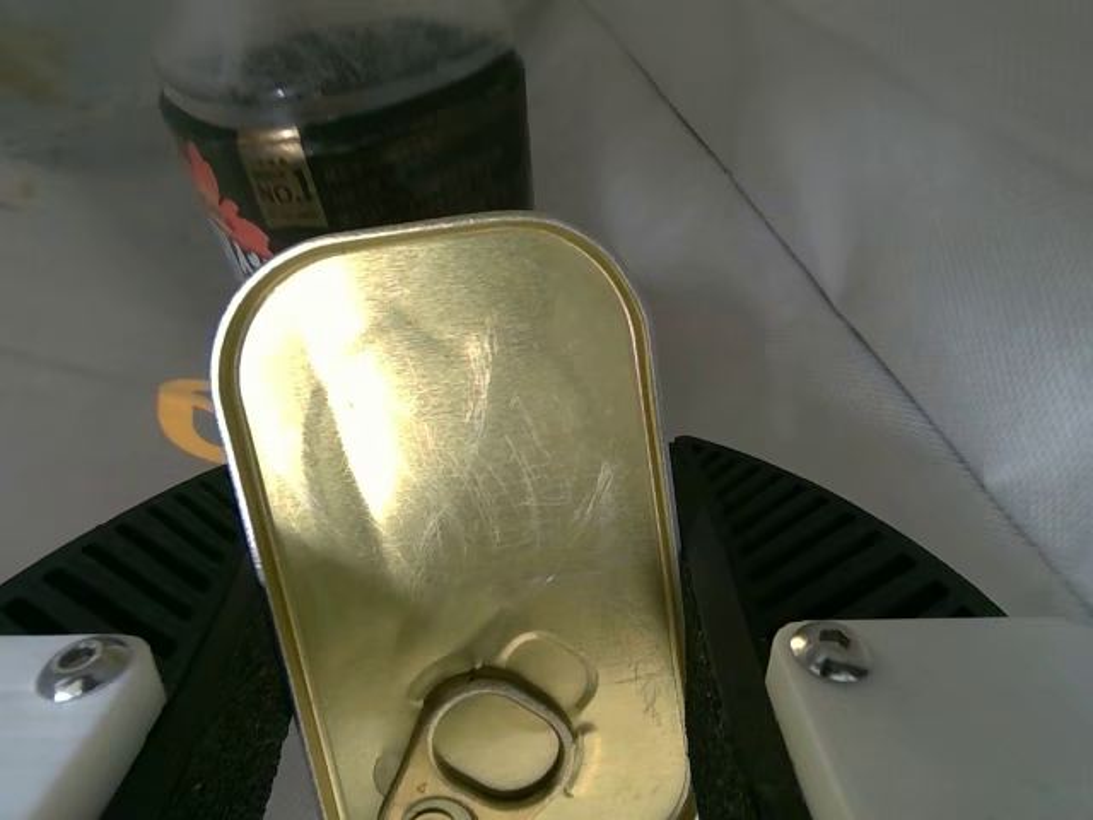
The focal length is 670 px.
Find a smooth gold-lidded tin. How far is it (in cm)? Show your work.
Position in the image: (434, 385)
Edge pixels: (257, 560), (670, 505)
Size in the image = √((670 - 257)² + (560 - 505)²) = 417 px
Actual size ≈ 5.4 cm
Distance from the camera = focal length · actual size / size in the image = 670 · 5.4 / 417 = 8.7 cm
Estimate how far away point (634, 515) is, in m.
0.090
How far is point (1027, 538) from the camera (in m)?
0.193
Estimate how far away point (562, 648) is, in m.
0.091
